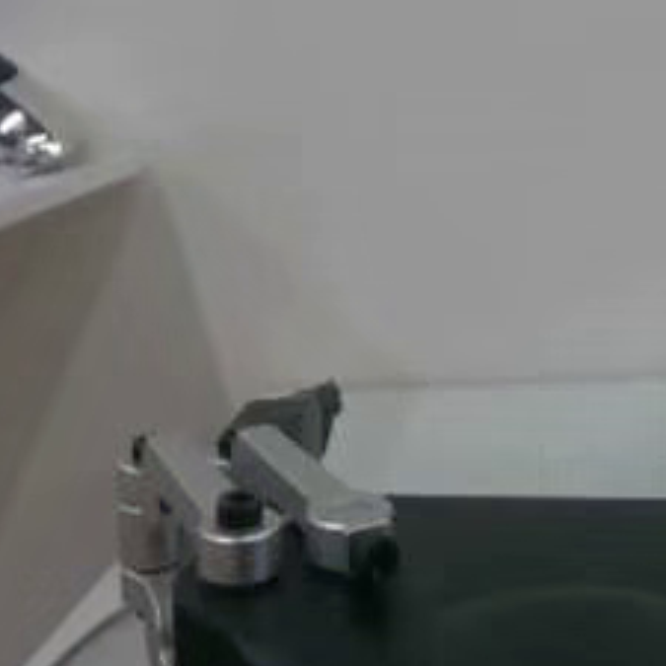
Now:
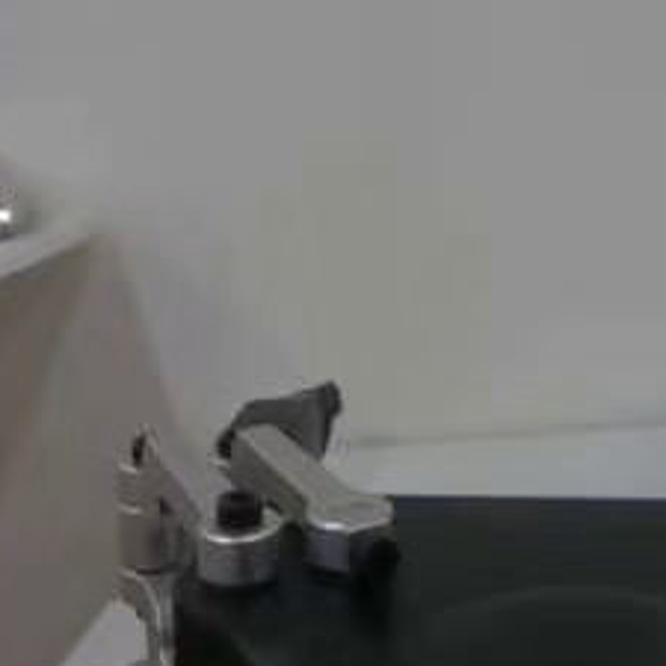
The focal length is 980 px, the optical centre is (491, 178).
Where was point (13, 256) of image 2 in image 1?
[64, 186]
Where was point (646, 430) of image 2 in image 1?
out of view
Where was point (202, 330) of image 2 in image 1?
[244, 267]
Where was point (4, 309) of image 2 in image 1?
[53, 241]
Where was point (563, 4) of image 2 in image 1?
out of view
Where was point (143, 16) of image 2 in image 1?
out of view
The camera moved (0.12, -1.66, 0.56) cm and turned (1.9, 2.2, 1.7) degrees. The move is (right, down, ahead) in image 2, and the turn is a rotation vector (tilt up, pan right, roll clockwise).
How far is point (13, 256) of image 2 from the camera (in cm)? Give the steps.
Same point in image 1: (64, 186)
Lens distortion: small
Without the rotation = (64, 186) rotated by (-1.9, -2.2, -1.7) degrees = (19, 232)
Shift in y = 232 - 256 = -24 px
Pixels from centre = 232 - 178 = 54 px
Depth = (focal length * move down - pixels from centre * move ahead) / shift = (980 * (-1.66) - 54 * 0.56) / (-24) = (-1626.8 - 30.24) / (-24) = -1657.04 / (-24) = 69.0 cm
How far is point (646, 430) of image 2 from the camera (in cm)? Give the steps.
Same point in image 1: out of view, so can't triangulate
Depth by eye ≈ 72.5 cm
